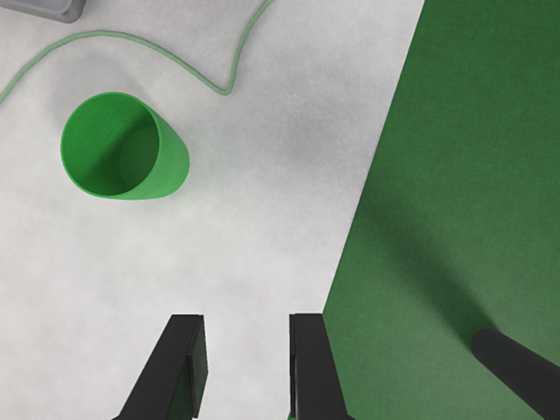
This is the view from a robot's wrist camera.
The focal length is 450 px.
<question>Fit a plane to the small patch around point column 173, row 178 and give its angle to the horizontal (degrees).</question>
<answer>84 degrees</answer>
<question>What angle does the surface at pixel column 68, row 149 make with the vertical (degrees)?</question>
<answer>1 degree</answer>
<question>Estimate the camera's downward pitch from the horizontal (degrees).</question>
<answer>82 degrees</answer>
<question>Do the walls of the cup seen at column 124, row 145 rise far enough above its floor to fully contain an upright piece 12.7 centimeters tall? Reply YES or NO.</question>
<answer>NO</answer>
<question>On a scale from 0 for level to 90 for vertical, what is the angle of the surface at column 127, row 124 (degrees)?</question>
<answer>83 degrees</answer>
